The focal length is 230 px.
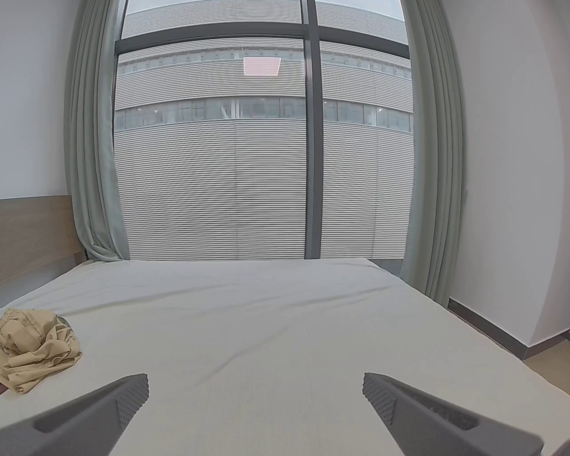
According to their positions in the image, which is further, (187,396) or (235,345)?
(235,345)

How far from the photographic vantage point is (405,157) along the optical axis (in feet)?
5.138

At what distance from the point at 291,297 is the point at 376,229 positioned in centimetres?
96.6

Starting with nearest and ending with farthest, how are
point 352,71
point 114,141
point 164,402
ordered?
point 164,402 < point 114,141 < point 352,71

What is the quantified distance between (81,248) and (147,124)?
37.60 inches

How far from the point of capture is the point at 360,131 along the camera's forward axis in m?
1.513

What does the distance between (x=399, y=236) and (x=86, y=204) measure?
2141 millimetres

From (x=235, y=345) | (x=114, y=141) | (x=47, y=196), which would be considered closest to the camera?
(x=235, y=345)

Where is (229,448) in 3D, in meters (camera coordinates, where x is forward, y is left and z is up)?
(0.267, 0.082, -0.358)

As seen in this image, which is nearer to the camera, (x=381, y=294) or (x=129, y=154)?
(x=381, y=294)

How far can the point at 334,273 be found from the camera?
121.4 cm

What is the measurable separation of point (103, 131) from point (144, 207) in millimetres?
579

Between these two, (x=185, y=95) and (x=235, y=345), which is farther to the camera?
(x=185, y=95)

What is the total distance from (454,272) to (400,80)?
4.732 feet

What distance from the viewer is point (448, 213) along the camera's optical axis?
1469 mm

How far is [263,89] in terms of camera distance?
1.459 meters

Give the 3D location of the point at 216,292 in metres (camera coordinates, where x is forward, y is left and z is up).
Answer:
(0.908, 0.282, -0.265)

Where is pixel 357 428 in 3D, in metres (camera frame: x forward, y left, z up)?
(0.319, -0.145, -0.353)

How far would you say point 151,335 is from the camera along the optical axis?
1.846 feet

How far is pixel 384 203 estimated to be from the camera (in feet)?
5.187

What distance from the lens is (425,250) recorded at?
58.19 inches

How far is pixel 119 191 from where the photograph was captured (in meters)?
1.308

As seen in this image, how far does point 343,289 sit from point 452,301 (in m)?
1.179
